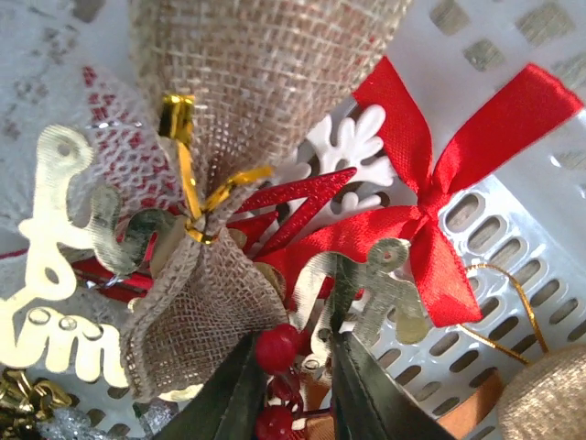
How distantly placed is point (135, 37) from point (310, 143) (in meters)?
0.044

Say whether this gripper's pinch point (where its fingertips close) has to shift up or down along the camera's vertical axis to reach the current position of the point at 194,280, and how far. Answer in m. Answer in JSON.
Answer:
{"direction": "up", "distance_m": 0.023}

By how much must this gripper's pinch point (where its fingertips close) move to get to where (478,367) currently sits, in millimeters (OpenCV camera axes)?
(57, 11, 17)

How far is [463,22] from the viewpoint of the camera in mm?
65

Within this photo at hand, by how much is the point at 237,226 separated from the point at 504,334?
88 millimetres

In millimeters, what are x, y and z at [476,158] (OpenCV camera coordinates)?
(40, -14, 79)

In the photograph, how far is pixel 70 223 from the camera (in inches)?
3.05

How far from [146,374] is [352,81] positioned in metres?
0.075

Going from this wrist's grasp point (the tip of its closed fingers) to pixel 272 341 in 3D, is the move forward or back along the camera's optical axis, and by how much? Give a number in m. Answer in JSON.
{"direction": "back", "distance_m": 0.018}

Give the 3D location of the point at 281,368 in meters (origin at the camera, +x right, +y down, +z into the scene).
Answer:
(-0.003, 0.031, 0.076)

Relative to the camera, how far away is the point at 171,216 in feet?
0.257

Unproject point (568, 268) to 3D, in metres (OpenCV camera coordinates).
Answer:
(0.078, 0.013, 0.102)

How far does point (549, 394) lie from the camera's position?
0.326 feet

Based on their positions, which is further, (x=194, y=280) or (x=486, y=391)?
(x=486, y=391)

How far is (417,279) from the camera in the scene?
89mm

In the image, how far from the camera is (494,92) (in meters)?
0.074

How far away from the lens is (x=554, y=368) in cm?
9.9

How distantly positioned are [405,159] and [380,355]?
0.061m

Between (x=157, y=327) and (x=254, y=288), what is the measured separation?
0.023 meters

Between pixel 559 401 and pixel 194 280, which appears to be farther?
pixel 559 401

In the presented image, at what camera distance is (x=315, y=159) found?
88 mm

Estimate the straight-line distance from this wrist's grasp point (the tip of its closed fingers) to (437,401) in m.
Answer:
0.055

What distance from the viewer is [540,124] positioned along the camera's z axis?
2.68 inches

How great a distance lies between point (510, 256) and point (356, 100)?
6.3cm
